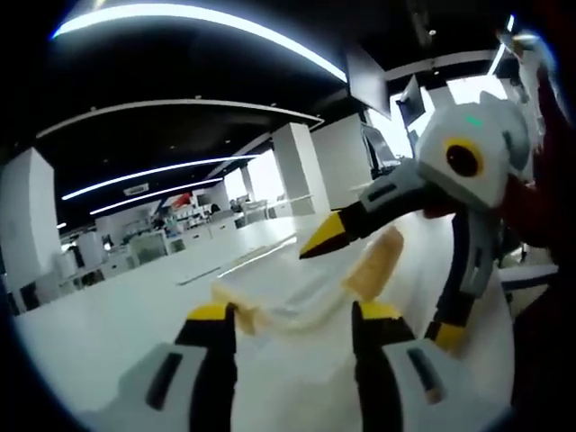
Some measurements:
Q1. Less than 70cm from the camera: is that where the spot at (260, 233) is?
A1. No

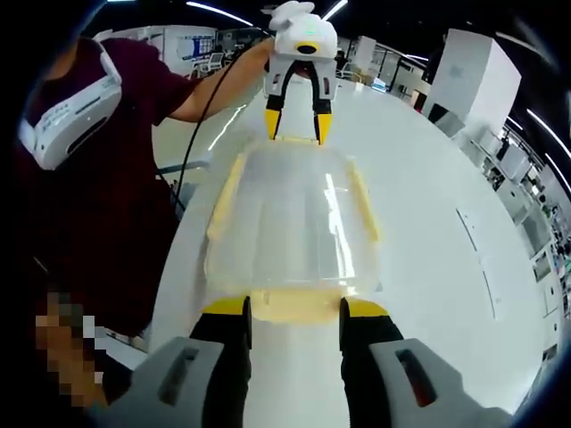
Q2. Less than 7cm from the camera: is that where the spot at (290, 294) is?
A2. No

